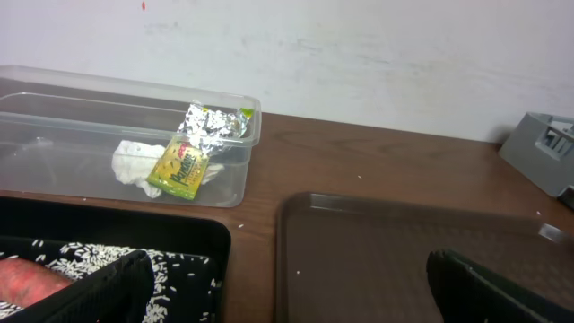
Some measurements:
Query: How far am I from the black tray @ x=52, y=222, measured at the fingertips (inches)? Tell me briefly.
Result: Something like 10.8 in.
